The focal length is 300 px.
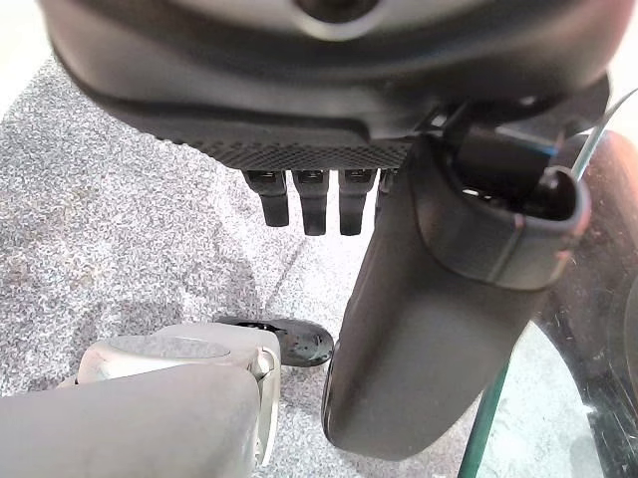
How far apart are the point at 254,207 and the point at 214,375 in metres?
0.40

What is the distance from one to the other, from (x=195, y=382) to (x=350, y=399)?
7.0 cm

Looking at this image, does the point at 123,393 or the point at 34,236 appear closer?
the point at 123,393

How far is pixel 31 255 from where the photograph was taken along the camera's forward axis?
0.41 metres

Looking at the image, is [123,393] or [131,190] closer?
[123,393]

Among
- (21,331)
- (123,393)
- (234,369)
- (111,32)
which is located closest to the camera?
(111,32)

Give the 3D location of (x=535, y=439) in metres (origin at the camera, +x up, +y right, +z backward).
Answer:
(-0.335, 0.356, -0.532)

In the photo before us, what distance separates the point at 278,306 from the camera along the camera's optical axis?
0.48 m

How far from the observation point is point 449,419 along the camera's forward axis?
0.07 metres

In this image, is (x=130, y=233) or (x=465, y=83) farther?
(x=130, y=233)

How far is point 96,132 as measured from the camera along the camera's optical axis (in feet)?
1.53

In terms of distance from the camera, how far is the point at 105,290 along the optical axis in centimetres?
42.3

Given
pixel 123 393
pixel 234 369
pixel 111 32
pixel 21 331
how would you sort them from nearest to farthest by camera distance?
pixel 111 32, pixel 123 393, pixel 234 369, pixel 21 331

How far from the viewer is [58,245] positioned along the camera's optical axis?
420mm

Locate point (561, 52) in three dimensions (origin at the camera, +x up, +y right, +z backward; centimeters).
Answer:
(2.8, 3.2, -4.3)

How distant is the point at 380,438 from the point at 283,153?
0.273ft

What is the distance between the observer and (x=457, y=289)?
5.1 cm

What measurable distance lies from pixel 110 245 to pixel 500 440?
0.70 m

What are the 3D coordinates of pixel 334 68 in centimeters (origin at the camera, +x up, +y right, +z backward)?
(2.7, 0.0, -4.6)

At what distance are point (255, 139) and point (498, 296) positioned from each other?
0.182 feet

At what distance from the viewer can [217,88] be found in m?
0.05

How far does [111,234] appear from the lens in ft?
1.44

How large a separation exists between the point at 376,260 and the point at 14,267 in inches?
21.88
